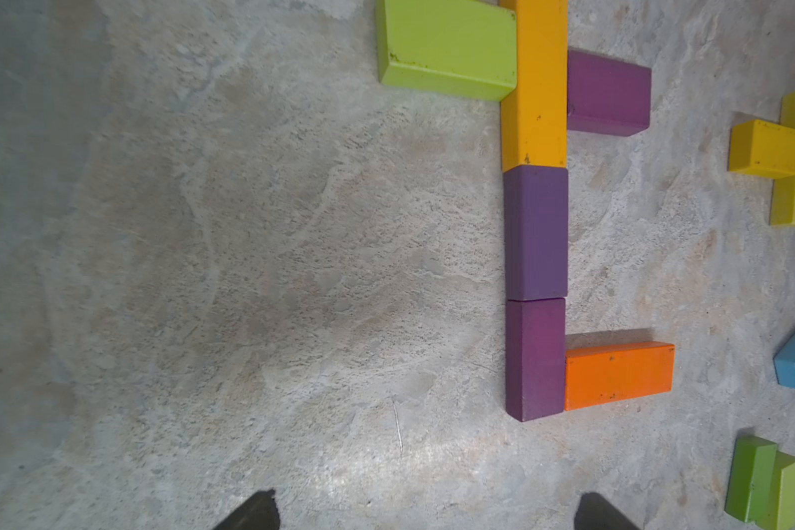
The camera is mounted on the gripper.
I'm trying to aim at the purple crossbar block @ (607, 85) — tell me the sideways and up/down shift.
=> 8.9 centimetres right and 10.8 centimetres up.
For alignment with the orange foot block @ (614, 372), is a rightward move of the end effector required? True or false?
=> True.
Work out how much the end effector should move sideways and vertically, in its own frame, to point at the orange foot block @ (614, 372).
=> 10.5 centimetres right and 2.5 centimetres down.
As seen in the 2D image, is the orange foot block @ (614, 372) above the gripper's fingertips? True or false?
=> True.
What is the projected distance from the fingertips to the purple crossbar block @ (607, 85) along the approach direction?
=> 13.7 centimetres.
